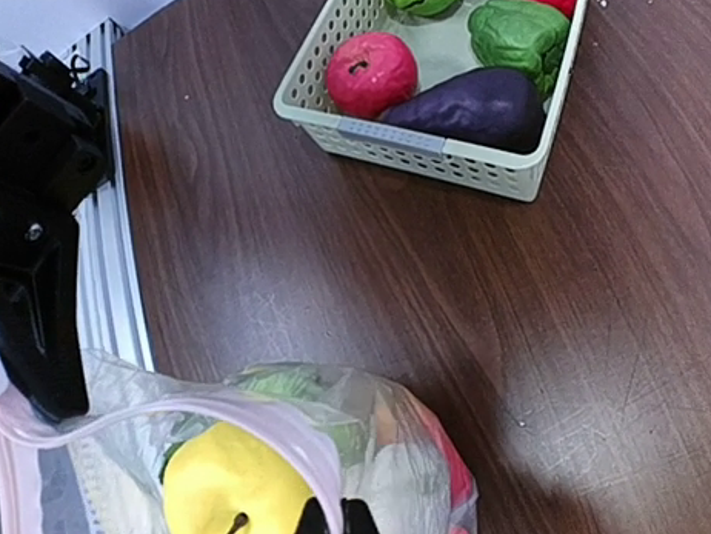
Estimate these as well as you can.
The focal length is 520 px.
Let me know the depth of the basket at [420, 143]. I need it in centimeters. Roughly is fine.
33 cm
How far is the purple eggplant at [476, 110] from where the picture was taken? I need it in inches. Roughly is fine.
14 in
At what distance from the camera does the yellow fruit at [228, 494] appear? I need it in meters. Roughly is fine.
0.19 m
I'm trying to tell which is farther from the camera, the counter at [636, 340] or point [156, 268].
point [156, 268]
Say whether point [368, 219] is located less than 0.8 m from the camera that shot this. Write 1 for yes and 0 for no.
1
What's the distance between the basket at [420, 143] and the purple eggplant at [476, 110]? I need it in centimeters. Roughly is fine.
5 cm
